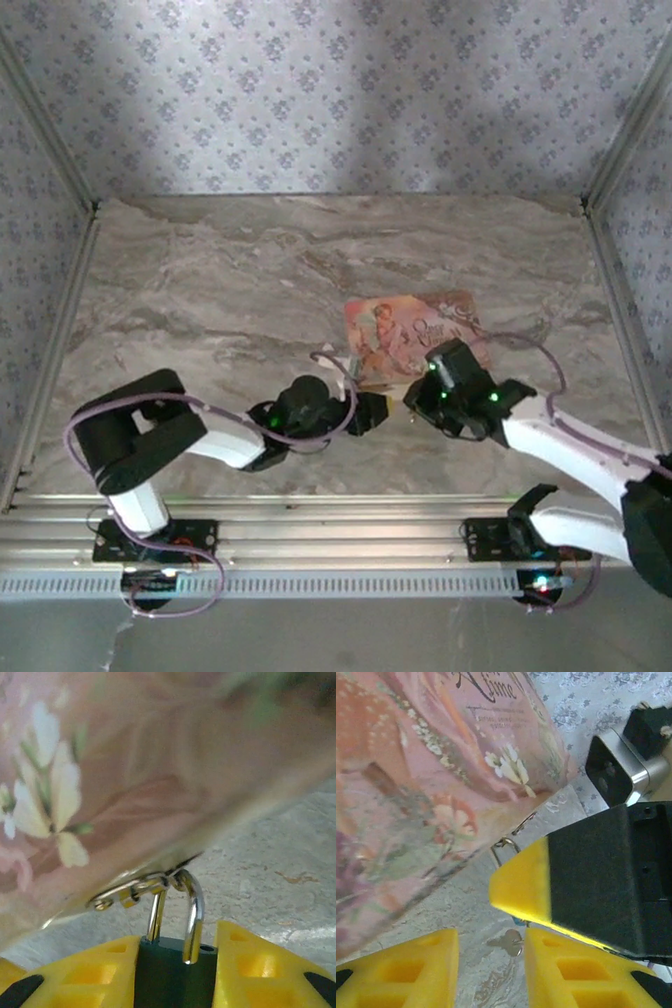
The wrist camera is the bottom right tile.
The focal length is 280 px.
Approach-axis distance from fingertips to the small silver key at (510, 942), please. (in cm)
9.5
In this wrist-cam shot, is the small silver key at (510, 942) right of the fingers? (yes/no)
yes
